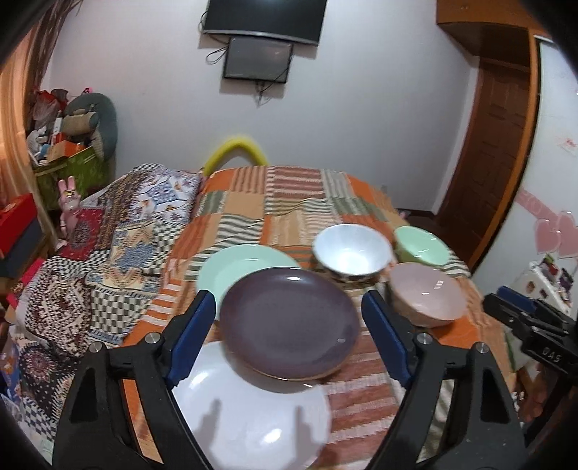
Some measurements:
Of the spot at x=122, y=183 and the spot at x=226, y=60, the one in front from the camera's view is the spot at x=122, y=183.
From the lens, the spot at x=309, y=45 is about 105.3 centimeters away.
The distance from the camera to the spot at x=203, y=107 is 117.1 centimeters.
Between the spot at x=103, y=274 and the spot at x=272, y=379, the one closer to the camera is the spot at x=272, y=379.
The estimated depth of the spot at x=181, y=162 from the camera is 134.0 centimeters.
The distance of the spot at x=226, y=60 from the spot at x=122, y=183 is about 93.5 centimeters.
